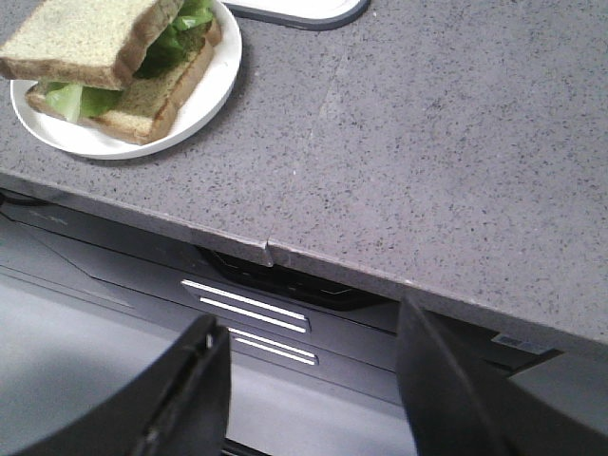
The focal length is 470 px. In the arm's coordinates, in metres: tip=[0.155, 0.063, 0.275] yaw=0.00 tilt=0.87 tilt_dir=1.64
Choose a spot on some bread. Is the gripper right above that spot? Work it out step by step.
Bread: at (98, 51)
Where the gripper would land: (338, 419)
Offset right in the image ≈ -0.142 m
Offset up in the image ≈ 0.216 m
Image right, in the arm's axes = (cos(yaw), sin(yaw)) = (cos(0.00), sin(0.00)) = (1.000, 0.000)
Image up, in the arm's axes = (-sin(yaw), cos(yaw)) = (0.000, 1.000)
Move = offset right × image right + offset up × image up = -0.142 × (1.000, 0.000) + 0.216 × (0.000, 1.000) = (-0.142, 0.216) m
Goal = tip + move = (0.155, 0.063) + (-0.142, 0.216) = (0.013, 0.279) m
Length of the move = √((-0.142)² + 0.216²) = 0.258 m
Lined up (within 0.02 m)? 0.258 ≥ 0.02, so no
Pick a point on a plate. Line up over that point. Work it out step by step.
Plate: at (83, 142)
Where the gripper would land: (338, 419)
Offset right in the image ≈ -0.182 m
Offset up in the image ≈ 0.196 m
Image right, in the arm's axes = (cos(yaw), sin(yaw)) = (cos(0.00), sin(0.00)) = (1.000, 0.000)
Image up, in the arm's axes = (-sin(yaw), cos(yaw)) = (0.000, 1.000)
Move = offset right × image right + offset up × image up = -0.182 × (1.000, 0.000) + 0.196 × (0.000, 1.000) = (-0.182, 0.196) m
Goal = tip + move = (0.155, 0.063) + (-0.182, 0.196) = (-0.027, 0.259) m
Length of the move = √((-0.182)² + 0.196²) = 0.267 m
Lined up before the move (within 0.02 m)? 0.267 ≥ 0.02, so no
